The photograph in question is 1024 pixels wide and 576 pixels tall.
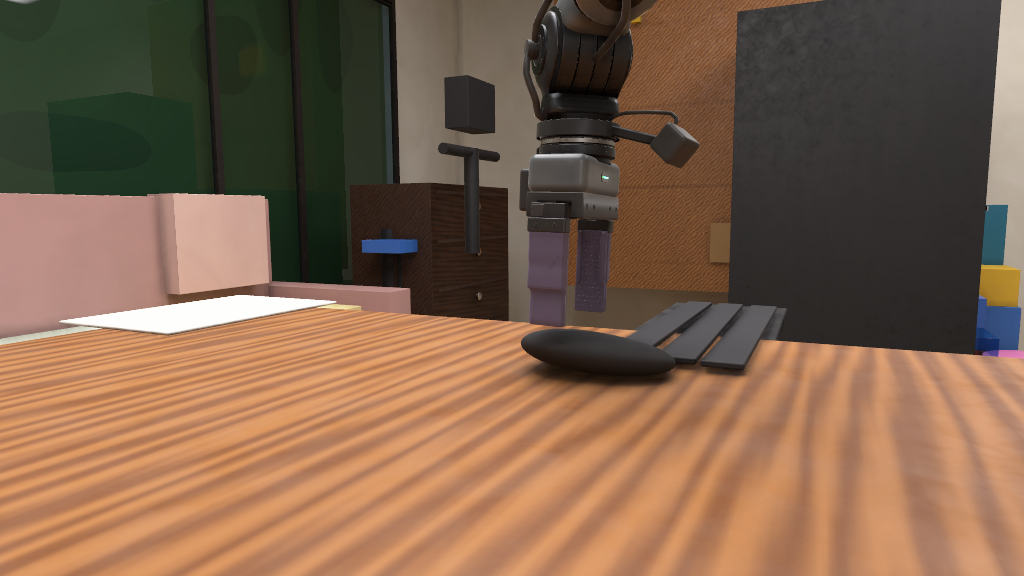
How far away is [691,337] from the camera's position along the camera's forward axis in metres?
0.652

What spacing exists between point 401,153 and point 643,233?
5.614 ft

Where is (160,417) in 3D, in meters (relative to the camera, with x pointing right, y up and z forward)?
(-0.233, -0.086, 0.429)

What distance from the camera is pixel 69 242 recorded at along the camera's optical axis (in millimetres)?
2054

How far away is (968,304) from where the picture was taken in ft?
8.942

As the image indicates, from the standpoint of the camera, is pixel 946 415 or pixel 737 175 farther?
pixel 737 175

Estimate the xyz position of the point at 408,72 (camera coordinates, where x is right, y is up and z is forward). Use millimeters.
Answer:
(-702, 1461, 4393)

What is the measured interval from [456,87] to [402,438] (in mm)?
2641

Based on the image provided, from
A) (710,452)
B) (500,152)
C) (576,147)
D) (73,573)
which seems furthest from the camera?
(500,152)

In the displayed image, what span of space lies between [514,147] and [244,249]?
2664 millimetres

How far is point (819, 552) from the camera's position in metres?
0.254

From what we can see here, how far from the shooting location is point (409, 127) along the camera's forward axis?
443.1cm

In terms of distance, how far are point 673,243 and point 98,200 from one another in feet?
9.271

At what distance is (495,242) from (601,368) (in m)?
3.228

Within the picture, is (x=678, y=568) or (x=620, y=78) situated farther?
(x=620, y=78)

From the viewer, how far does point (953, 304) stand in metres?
2.748

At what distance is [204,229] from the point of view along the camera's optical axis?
2409 millimetres

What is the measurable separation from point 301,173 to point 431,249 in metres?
0.941

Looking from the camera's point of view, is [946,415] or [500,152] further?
[500,152]

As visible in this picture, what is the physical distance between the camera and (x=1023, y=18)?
3.490 metres

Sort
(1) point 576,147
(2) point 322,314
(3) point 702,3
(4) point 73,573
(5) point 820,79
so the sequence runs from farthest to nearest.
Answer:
(3) point 702,3, (5) point 820,79, (2) point 322,314, (1) point 576,147, (4) point 73,573

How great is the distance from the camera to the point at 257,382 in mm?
517

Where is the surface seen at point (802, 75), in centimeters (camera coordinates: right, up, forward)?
(130.0, 95.1, 290.0)
